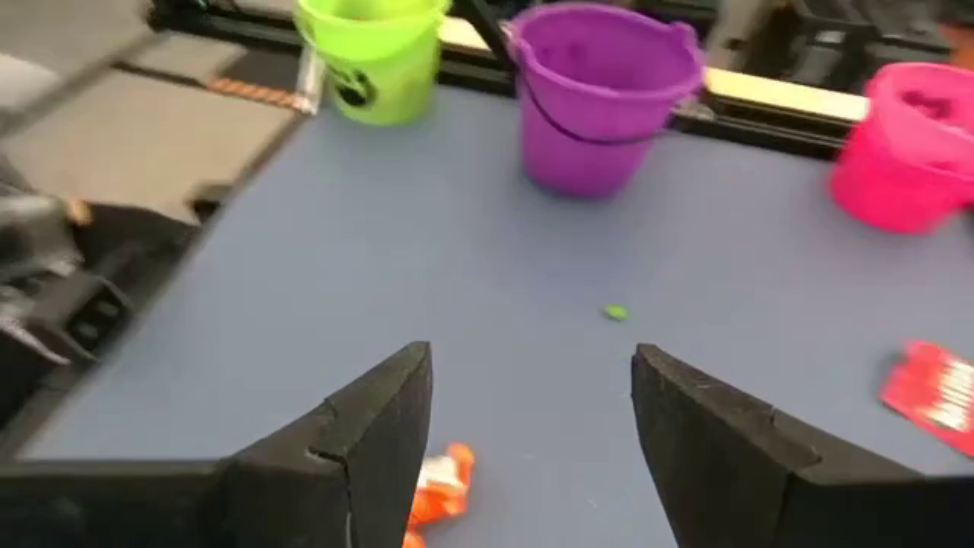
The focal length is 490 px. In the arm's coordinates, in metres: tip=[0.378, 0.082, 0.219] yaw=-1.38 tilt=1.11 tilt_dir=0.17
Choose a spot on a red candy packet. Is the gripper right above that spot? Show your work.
Red candy packet: at (929, 393)
Going straight down, the gripper lands: below the picture
Error right in the picture ~ 0.329 m
Error up in the picture ~ 0.128 m
Picture right, in the arm's axes = (cos(yaw), sin(yaw)) = (cos(-1.38), sin(-1.38)) = (0.190, -0.982)
Picture up, in the arm's axes = (-sin(yaw), cos(yaw)) = (0.982, 0.190)
Move = error right * picture right + error up * picture up = 0.329 * (0.190, -0.982) + 0.128 * (0.982, 0.190) = (0.188, -0.299) m
Goal = tip + move = (0.378, 0.082) + (0.188, -0.299) = (0.566, -0.217) m
Length of the move = sqrt(0.188**2 + (-0.299)**2) = 0.353 m
Lined up (within 0.02 m)? 0.353 >= 0.02, so no
